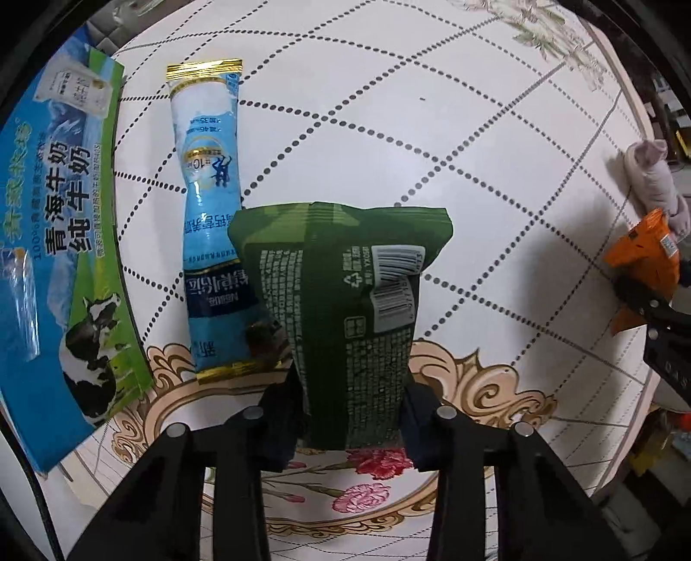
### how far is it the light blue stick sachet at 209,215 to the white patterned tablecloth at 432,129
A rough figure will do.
About 4 inches

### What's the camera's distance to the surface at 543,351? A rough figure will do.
About 4 inches

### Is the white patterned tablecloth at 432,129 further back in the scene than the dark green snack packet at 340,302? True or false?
True

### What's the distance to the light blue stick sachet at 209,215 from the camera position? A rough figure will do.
About 4 inches

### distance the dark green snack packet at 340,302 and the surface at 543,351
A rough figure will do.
About 4 inches

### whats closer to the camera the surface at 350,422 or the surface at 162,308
The surface at 350,422

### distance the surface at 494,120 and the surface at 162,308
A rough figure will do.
About 7 inches

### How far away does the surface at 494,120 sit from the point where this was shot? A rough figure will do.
About 3 inches

